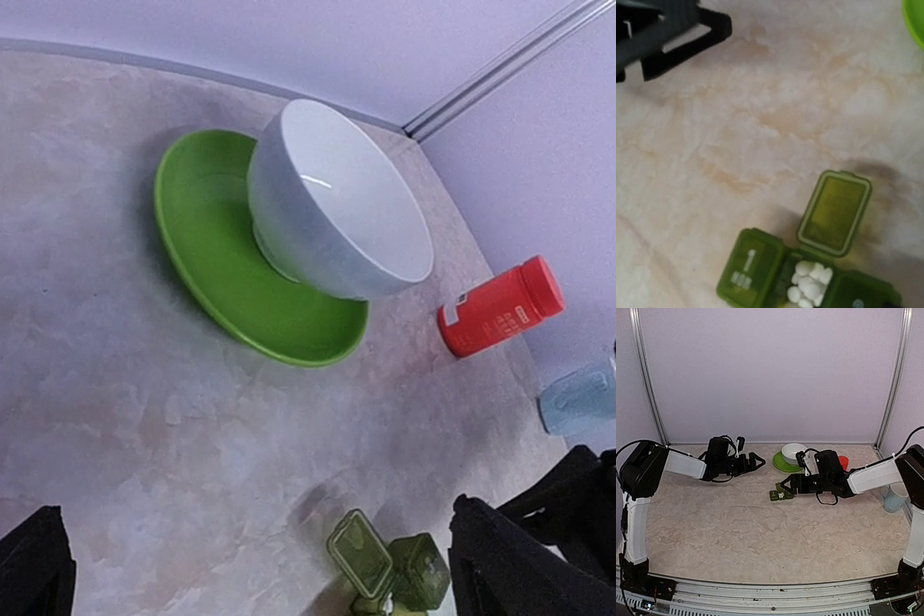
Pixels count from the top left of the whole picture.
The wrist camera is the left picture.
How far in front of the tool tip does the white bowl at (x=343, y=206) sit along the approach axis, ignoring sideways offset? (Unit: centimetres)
21.1 cm
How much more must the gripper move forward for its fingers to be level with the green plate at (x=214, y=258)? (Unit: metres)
0.151 m
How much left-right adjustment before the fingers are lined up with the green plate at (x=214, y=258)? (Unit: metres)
left 0.020 m
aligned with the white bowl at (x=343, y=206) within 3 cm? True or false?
false
